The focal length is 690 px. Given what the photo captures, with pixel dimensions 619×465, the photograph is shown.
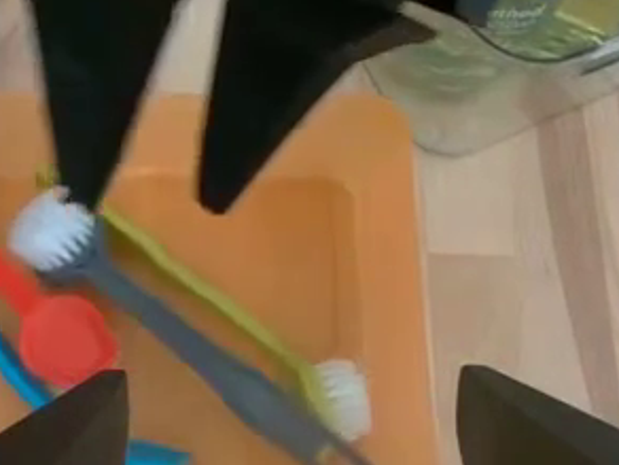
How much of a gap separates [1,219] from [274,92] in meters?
0.200

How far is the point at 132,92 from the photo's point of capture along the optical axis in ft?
0.477

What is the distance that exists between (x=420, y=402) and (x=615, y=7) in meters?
0.208

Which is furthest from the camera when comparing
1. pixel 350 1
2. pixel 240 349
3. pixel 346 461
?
pixel 240 349

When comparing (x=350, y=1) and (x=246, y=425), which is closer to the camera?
(x=350, y=1)

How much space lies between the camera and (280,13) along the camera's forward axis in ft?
0.632

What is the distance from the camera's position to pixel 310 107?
194 mm

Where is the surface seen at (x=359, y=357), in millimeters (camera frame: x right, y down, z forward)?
(23, 61, 334)

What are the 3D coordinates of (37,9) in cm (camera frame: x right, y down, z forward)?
(-5.8, -4.7, 14.4)

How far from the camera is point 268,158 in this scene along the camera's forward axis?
196mm

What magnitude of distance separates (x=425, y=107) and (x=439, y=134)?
0.69 inches

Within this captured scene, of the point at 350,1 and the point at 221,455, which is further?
the point at 221,455

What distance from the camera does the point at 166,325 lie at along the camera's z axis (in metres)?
0.306

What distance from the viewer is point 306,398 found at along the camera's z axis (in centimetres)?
31.0

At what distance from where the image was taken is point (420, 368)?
33.7 cm

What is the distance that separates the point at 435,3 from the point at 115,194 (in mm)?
194

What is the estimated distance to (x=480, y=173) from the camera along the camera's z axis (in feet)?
1.244
